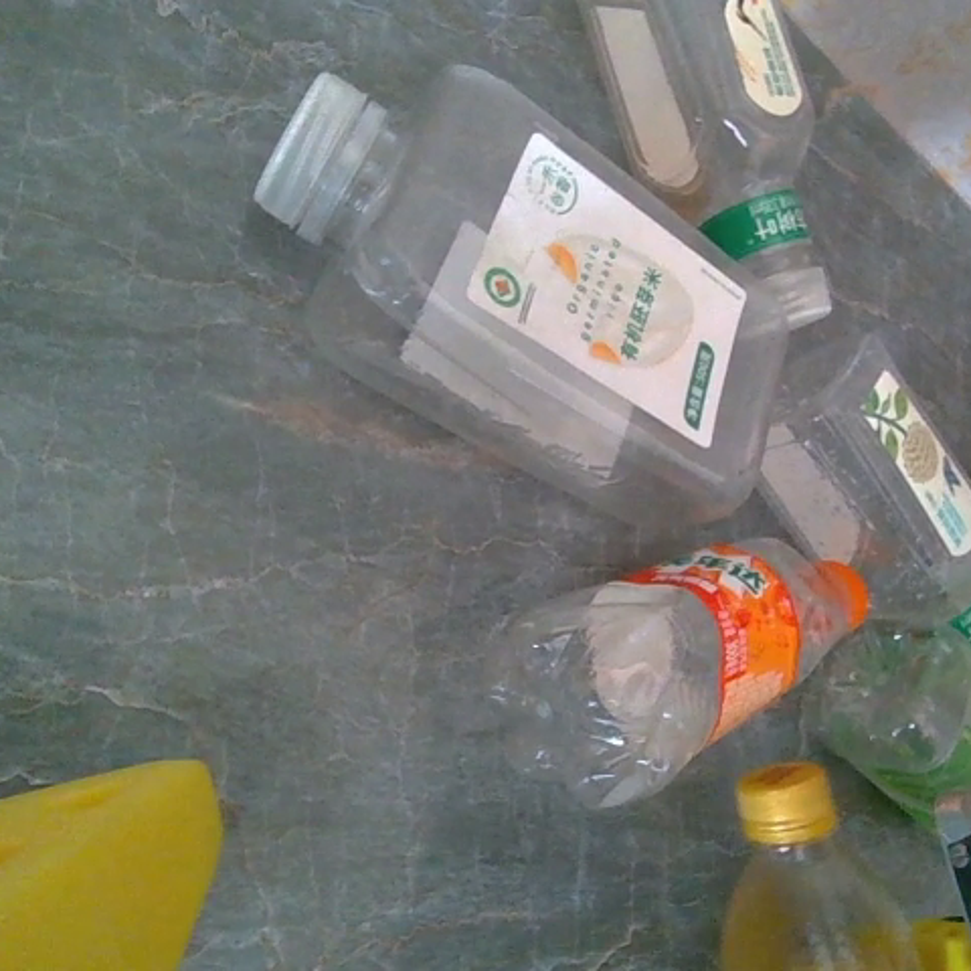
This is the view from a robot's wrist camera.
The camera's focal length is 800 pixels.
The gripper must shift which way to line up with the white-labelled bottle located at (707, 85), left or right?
right
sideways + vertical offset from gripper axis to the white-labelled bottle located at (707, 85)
34 mm right, 78 mm up
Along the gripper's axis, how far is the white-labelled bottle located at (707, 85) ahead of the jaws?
239 mm
